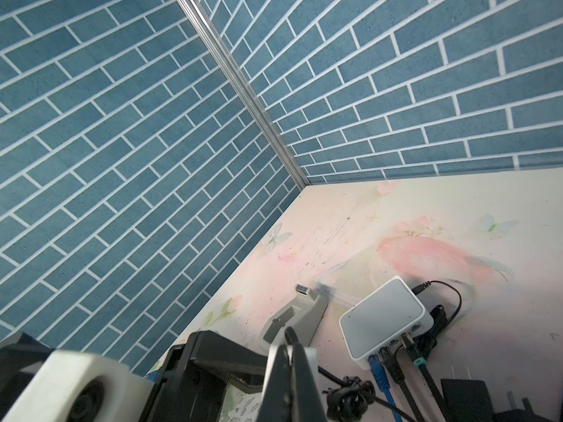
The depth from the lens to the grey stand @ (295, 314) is 14.5 inches.
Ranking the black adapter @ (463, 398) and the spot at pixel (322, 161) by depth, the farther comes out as the spot at pixel (322, 161).
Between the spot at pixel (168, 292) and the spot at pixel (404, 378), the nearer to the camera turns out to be the spot at pixel (404, 378).
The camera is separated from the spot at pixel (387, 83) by 17.7 inches.
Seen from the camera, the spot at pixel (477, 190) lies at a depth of 15.1 inches.
